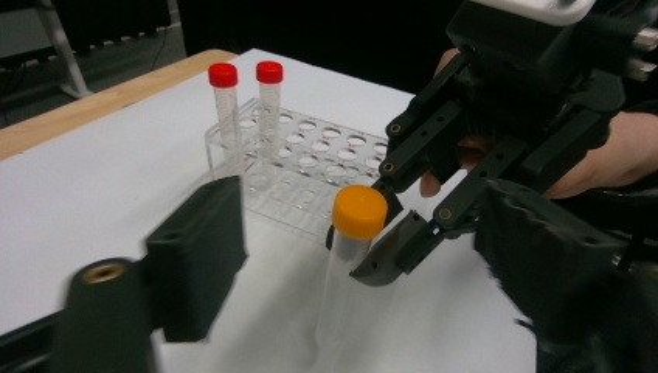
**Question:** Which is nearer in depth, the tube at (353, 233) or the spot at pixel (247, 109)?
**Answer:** the tube at (353, 233)

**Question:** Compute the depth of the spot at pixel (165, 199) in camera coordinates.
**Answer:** approx. 31.7 centimeters

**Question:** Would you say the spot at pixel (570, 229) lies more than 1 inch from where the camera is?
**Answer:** yep

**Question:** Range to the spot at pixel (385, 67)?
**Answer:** approx. 101.8 centimeters

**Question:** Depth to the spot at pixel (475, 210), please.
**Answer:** approx. 13.9 centimeters

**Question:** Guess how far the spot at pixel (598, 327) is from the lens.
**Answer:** approx. 6.1 centimeters

